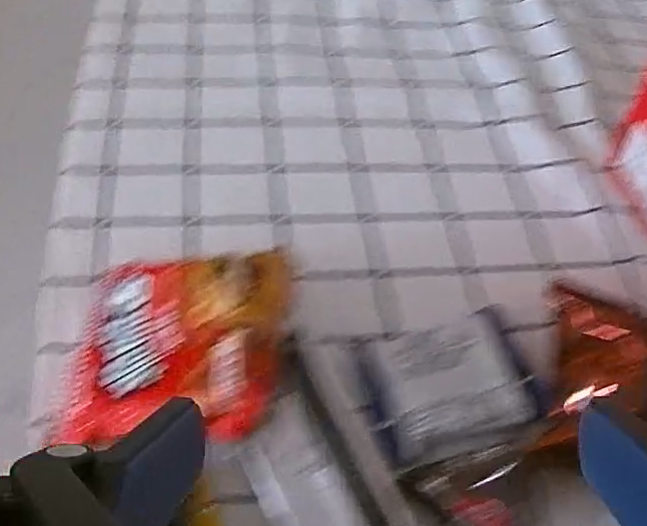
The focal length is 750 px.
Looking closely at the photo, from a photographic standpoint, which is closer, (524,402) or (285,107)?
(524,402)

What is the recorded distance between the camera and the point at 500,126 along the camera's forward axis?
0.464m

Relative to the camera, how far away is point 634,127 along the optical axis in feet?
1.374

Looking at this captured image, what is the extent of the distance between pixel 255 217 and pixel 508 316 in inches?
5.58

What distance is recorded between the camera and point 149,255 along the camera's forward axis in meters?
0.373

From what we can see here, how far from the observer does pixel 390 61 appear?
496 mm

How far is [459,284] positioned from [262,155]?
13.6cm

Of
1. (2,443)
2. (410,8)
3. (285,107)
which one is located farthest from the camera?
(410,8)

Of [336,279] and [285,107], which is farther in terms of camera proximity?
[285,107]

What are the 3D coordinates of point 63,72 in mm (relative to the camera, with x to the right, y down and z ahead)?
(-171, -122, 457)

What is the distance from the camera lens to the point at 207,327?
0.291 meters

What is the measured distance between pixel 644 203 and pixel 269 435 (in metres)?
0.270

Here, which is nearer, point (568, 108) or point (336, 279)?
point (336, 279)

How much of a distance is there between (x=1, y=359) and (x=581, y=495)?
0.272 m

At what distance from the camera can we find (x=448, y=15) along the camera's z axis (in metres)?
0.540

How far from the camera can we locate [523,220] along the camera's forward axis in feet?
1.360

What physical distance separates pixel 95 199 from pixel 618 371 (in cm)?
27.7

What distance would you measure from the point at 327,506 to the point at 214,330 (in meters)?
0.081

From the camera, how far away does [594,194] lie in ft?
1.406

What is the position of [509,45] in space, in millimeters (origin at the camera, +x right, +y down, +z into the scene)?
(134, -159, 517)

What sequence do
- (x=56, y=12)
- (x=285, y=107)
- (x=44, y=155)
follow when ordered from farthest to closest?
(x=56, y=12) > (x=285, y=107) > (x=44, y=155)

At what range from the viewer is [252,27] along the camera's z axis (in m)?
0.505

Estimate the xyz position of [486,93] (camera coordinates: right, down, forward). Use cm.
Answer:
(10.8, -11.3, 48.3)
